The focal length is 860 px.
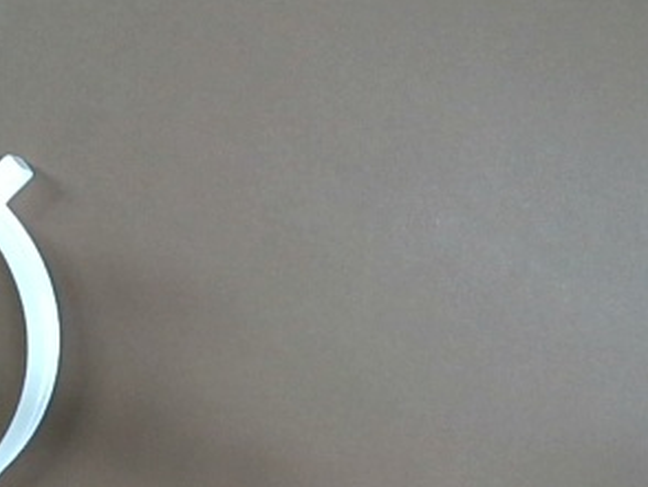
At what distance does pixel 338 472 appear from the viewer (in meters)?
0.36

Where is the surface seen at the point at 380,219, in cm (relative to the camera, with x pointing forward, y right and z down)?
(36.3, 2.3, -0.9)

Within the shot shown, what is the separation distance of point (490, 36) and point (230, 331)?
0.16 meters

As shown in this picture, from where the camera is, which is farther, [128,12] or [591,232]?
[591,232]

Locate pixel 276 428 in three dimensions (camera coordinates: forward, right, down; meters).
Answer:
(0.360, -0.020, 0.080)

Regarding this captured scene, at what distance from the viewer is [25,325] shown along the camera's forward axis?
0.35 m

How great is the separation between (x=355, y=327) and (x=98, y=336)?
10.8 centimetres

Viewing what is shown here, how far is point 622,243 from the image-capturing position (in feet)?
1.23

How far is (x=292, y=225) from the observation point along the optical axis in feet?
1.18

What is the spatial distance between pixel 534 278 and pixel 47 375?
8.18 inches

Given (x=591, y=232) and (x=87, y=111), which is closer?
(x=87, y=111)

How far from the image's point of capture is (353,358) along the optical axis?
36.3 centimetres

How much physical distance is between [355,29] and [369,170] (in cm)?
5.7

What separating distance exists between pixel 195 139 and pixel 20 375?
121 millimetres

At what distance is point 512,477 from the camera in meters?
0.37

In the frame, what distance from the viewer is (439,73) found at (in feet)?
1.20

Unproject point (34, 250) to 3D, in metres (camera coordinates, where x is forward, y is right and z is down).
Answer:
(0.339, -0.115, 0.003)

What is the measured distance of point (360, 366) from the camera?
1.192 feet

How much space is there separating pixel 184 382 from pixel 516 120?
178mm

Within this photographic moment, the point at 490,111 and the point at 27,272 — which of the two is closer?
the point at 27,272

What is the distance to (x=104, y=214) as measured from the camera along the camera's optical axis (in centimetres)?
35.0
